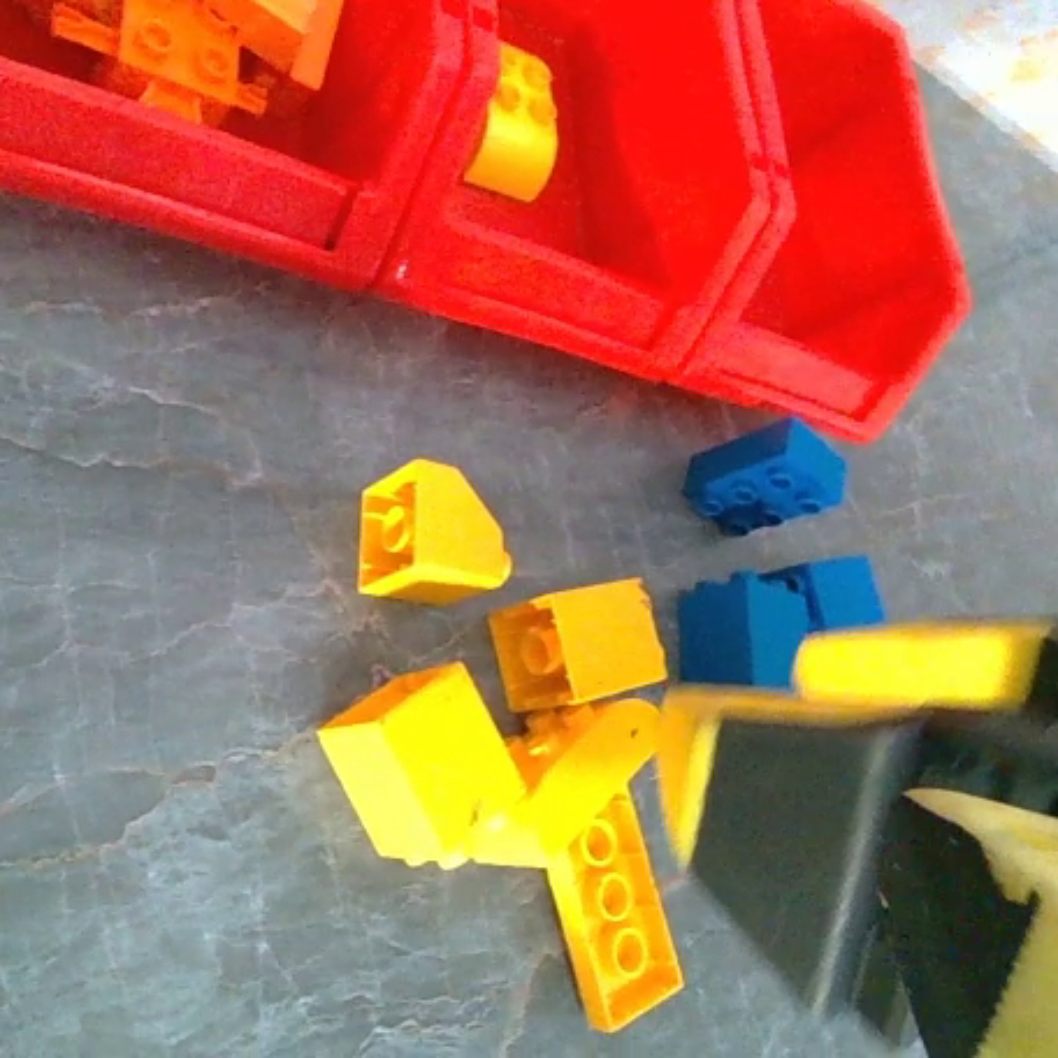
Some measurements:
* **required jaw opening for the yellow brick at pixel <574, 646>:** 0.031 meters
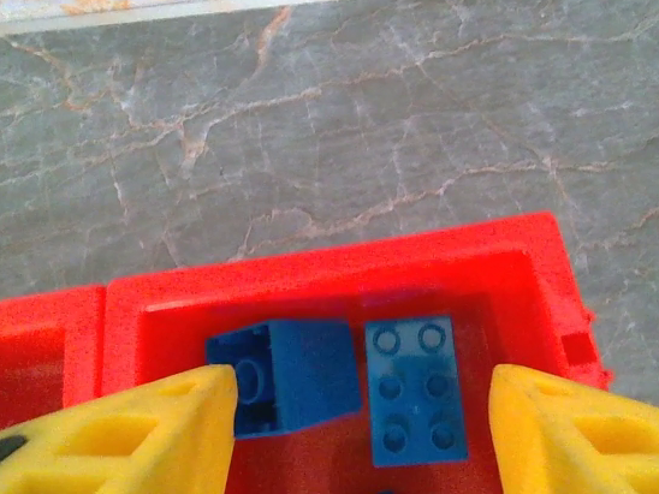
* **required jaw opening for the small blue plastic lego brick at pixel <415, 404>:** 0.030 meters
